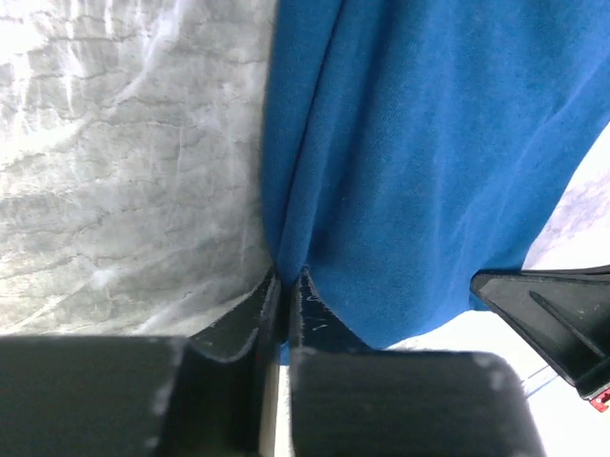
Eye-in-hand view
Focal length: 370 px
Prompt: depth check: the spot at x=117, y=214 vs the spot at x=57, y=89, which is farther
Tell me briefly.
Response: The spot at x=117, y=214, by depth.

Prompt: Compare the depth of the spot at x=102, y=29 and the spot at x=20, y=354; which is closer to the camera? Tell me briefly.
Response: The spot at x=20, y=354, by the look of it.

Prompt: Depth reading at the spot at x=299, y=261? Tell me briefly.
Response: 0.138 meters or so.

